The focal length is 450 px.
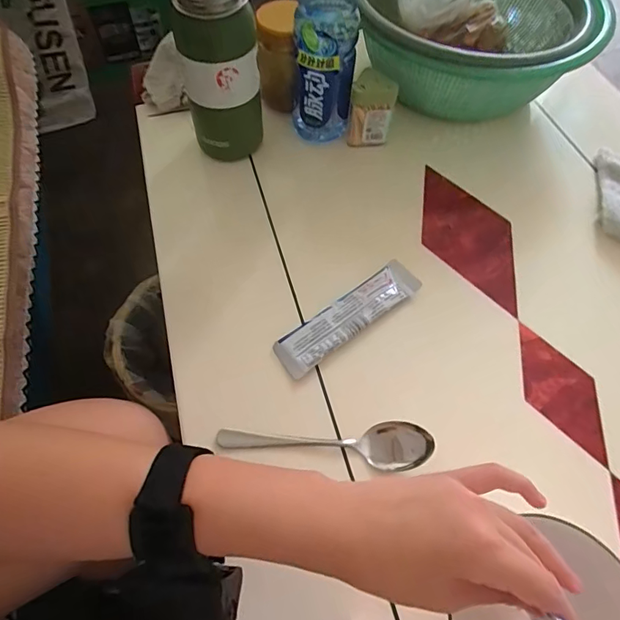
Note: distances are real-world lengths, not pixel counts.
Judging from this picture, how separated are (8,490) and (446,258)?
0.409 meters

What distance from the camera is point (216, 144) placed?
508 mm

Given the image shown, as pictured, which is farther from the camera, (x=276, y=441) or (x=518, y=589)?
(x=276, y=441)

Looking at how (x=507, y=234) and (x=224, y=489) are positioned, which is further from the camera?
(x=507, y=234)

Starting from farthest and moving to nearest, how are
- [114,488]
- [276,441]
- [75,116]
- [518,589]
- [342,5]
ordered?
1. [75,116]
2. [342,5]
3. [276,441]
4. [114,488]
5. [518,589]

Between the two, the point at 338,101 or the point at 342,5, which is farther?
the point at 338,101

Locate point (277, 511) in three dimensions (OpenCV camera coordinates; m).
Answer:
(-0.018, 0.111, 0.254)

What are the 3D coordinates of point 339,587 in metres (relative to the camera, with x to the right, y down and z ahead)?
(0.019, 0.186, 0.313)

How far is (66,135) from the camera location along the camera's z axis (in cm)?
119.9

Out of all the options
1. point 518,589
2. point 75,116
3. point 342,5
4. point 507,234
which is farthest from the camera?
point 75,116

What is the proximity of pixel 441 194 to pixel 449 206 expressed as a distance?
0.067ft

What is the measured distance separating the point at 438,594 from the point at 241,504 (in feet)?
0.376

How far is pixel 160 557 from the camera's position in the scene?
0.866ft

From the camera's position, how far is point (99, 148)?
1.196 meters

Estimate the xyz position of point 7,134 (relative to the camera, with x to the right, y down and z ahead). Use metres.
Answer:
(-0.496, -0.287, 0.707)

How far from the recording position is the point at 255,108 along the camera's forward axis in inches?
19.02

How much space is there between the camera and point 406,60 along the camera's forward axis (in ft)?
1.612

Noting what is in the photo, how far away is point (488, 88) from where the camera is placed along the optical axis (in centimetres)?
49.5

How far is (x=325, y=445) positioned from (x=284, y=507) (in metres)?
0.122

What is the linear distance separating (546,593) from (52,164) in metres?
1.359

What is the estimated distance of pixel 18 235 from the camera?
624mm

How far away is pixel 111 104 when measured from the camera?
1.196m

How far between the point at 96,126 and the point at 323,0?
1.017 m
